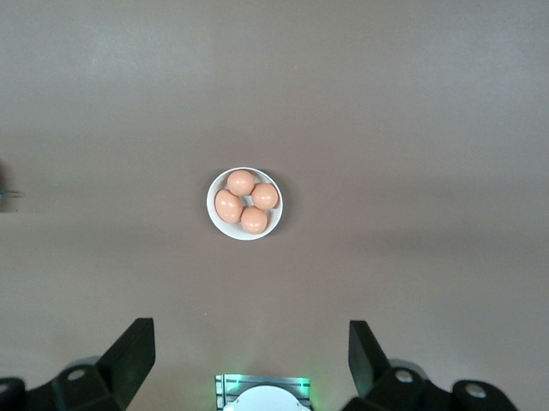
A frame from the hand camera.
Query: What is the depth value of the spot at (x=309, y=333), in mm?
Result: 645mm or so.
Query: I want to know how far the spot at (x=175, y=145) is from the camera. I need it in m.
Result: I'd say 0.545m.
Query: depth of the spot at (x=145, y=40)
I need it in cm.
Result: Its depth is about 49.9cm.
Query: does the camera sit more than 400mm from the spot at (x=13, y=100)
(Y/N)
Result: Y
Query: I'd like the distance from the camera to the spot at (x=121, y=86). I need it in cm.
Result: That's 52.1cm.
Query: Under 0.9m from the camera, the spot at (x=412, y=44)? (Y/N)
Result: Y
